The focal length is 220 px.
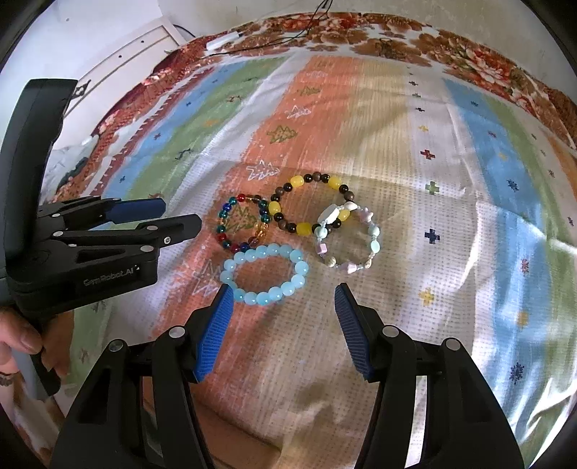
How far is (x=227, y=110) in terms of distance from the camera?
34.3 cm

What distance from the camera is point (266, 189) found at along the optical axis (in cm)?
23.9

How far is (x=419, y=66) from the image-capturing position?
35.4 cm

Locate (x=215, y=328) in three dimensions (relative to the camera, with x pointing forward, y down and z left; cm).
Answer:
(8.8, 4.0, 3.2)

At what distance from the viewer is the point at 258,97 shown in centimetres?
34.7

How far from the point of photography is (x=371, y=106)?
28.1 cm

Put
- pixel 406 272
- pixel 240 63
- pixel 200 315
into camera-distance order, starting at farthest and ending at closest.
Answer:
pixel 240 63, pixel 406 272, pixel 200 315

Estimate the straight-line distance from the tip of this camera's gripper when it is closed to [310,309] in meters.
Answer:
0.052

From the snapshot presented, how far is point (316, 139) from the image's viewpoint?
10.34 inches

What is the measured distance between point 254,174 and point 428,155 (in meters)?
0.216

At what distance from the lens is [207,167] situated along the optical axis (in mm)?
274

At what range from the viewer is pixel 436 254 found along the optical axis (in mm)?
168

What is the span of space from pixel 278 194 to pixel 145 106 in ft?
1.978

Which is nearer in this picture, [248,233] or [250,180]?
[248,233]

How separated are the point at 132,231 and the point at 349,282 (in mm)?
163

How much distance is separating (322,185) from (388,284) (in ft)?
0.396

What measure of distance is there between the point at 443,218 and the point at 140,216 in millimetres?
285

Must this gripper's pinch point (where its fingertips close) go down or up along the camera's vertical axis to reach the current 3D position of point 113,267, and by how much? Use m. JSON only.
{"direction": "up", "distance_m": 0.023}

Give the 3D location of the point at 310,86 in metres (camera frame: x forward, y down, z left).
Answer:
(0.337, -0.273, -0.041)

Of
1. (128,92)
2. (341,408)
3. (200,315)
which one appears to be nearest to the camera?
(200,315)

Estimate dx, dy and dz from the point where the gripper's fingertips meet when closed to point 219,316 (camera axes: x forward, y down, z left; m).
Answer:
(-0.033, 0.001, 0.033)

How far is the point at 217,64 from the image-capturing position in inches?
20.37

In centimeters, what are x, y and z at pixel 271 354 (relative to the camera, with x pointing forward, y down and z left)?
(15.9, 9.4, 1.3)

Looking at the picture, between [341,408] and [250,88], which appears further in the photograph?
[250,88]

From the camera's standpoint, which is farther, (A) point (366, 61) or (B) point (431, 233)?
(A) point (366, 61)

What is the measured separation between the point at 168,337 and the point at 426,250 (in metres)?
0.201

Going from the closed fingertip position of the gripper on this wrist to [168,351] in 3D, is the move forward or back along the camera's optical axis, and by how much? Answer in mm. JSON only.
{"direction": "back", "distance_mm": 67}
